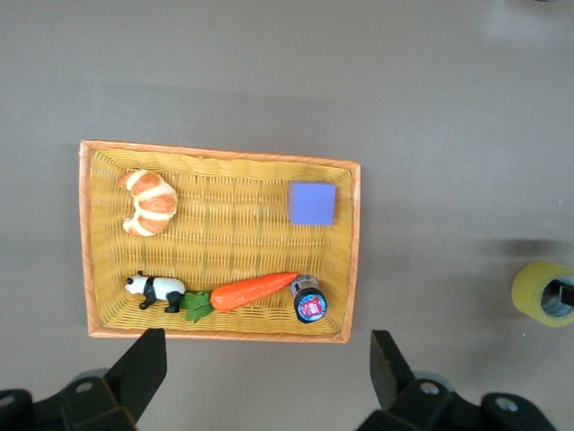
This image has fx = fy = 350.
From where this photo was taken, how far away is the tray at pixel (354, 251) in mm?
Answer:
About 527mm from the camera.
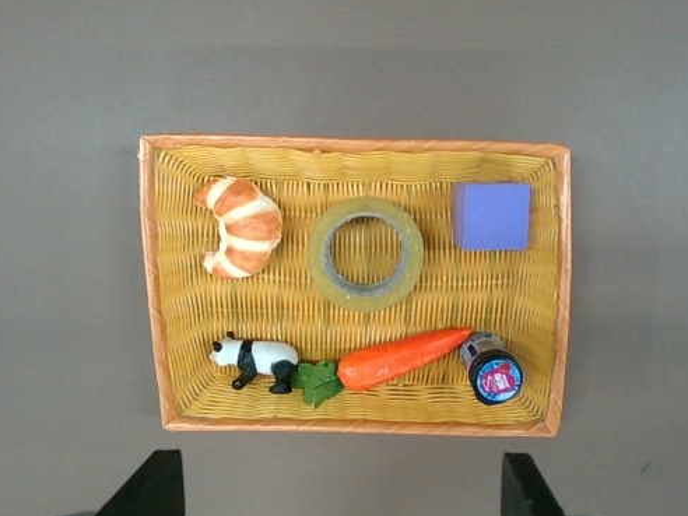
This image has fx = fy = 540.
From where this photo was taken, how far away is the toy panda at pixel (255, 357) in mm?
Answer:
About 558mm from the camera.
